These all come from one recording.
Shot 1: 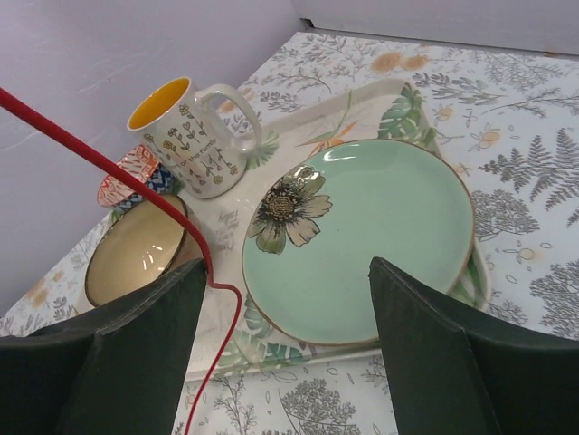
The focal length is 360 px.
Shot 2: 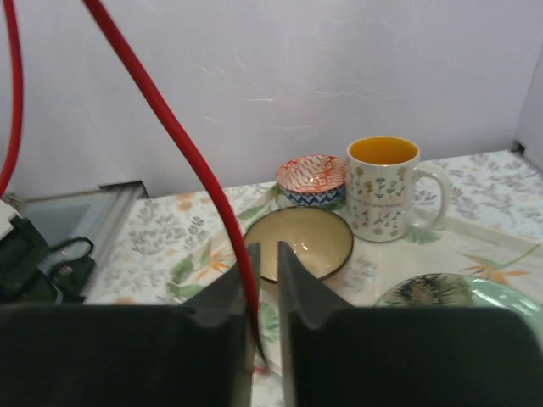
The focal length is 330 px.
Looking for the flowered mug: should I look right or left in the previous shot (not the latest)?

left

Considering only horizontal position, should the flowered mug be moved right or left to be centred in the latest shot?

left

